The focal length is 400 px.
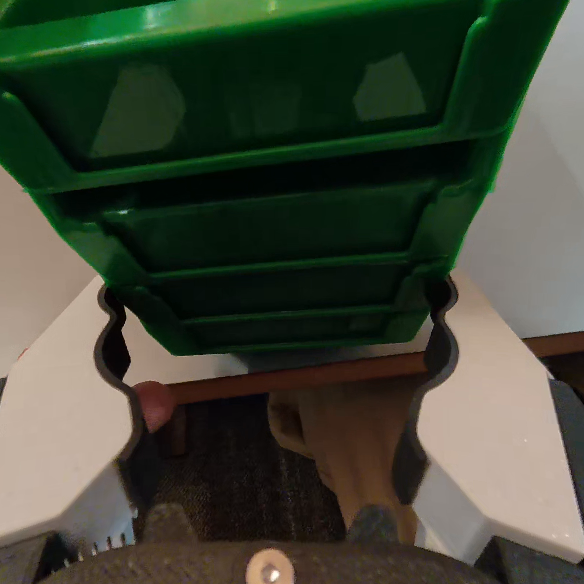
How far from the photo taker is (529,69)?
67mm

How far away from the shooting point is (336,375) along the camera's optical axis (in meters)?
0.197

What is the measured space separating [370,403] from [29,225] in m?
0.252

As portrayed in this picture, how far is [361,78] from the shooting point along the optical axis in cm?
6.7

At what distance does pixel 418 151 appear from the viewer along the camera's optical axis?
86mm

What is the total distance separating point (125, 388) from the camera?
0.080 m

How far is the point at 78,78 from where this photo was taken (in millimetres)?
64

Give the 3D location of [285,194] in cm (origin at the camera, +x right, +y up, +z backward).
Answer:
(-0.1, 2.1, -8.8)

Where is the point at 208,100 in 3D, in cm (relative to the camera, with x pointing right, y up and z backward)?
(-1.4, 3.2, -6.9)

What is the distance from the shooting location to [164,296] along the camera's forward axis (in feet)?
0.394

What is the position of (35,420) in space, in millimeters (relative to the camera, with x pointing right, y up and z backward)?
(-48, -24, -73)

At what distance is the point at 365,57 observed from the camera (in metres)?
0.064

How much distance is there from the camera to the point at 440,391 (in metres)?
0.082
